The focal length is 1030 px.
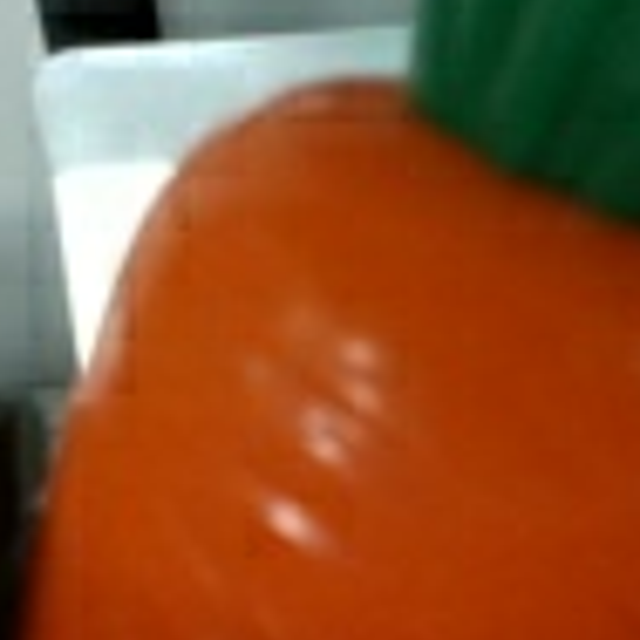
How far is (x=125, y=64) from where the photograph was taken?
0.635 ft

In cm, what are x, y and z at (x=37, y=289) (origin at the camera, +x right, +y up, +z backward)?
(-7.6, 0.8, -28.2)

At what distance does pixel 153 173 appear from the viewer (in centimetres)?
20.0

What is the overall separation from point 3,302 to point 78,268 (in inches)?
3.50

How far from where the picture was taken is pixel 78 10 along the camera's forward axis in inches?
8.54

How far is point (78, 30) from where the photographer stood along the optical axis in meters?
0.219

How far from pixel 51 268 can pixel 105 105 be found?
9.4cm

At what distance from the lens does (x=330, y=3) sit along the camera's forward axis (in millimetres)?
257

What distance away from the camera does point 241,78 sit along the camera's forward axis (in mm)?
195

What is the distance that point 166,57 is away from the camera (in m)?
0.193

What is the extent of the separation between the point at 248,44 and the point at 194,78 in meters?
0.012

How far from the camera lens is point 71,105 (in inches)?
7.68

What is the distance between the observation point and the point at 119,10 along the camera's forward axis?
21.7 cm

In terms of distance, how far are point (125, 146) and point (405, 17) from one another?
0.306 feet

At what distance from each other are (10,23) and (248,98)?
3.48 inches

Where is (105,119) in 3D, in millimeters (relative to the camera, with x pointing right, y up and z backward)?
(-40, 37, -196)

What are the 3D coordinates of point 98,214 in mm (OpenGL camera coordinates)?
(-43, 20, -202)
